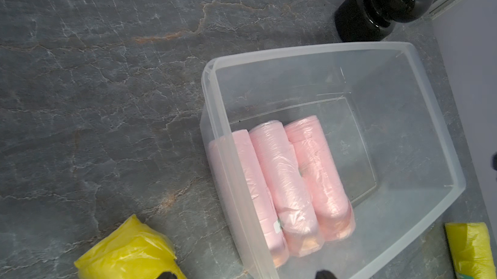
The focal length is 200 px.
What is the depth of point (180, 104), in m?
0.23
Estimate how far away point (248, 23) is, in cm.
28.8
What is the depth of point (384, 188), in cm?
33.4
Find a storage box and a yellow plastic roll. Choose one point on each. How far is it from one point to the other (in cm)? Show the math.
Storage box: at (361, 85), depth ≈ 32.3 cm
Yellow plastic roll: at (468, 238), depth ≈ 35.0 cm
Difference in the image plane ≈ 31.0 cm
Depth difference = 35.0 − 32.3 = 2.7 cm
Total distance = √(difference in the image plane² + depth difference²) = √(31.0² + 2.7²) = 31.1 cm
